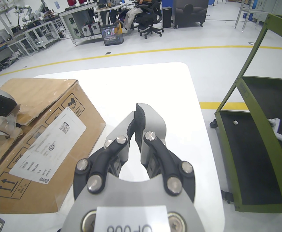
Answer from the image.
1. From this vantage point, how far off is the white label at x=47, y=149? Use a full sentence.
Looking through the camera, the white label at x=47, y=149 is about 17.6 cm away.
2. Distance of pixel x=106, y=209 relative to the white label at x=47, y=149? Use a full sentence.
The 3D distance between the white label at x=47, y=149 and pixel x=106, y=209 comes to 19.0 cm.
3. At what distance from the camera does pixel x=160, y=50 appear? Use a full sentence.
As far as I can tell, pixel x=160, y=50 is 205.0 cm from the camera.
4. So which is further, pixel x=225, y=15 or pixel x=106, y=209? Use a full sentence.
Ranking pixel x=225, y=15 and pixel x=106, y=209 by depth, the farther comes out as pixel x=225, y=15.
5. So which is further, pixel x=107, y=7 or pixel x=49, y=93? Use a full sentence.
For pixel x=107, y=7 versus pixel x=49, y=93, the deeper object is pixel x=107, y=7.
